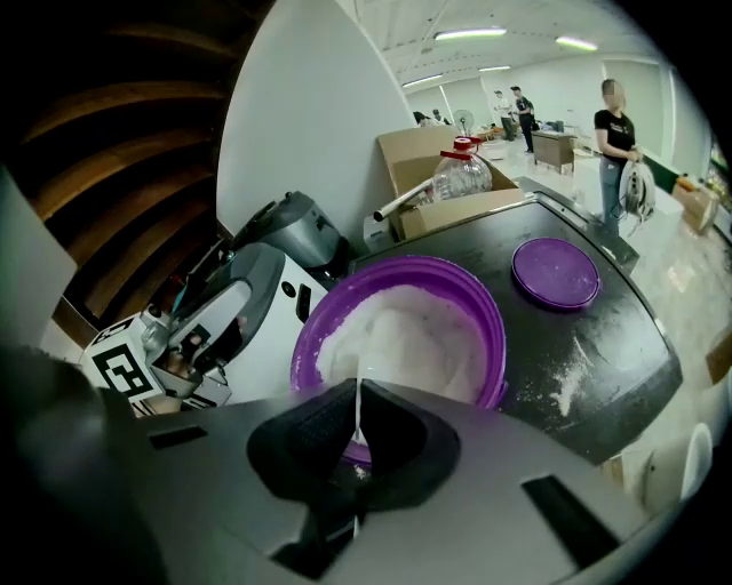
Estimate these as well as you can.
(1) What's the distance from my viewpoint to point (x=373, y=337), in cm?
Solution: About 16.8 centimeters.
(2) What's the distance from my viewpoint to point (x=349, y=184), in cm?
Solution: About 111.0 centimeters.
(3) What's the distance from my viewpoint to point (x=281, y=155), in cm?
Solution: About 91.8 centimeters.
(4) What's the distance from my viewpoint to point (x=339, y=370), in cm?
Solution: About 15.7 centimeters.
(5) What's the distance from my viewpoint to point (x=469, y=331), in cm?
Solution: About 12.2 centimeters.
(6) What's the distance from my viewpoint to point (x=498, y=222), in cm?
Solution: About 33.7 centimeters.
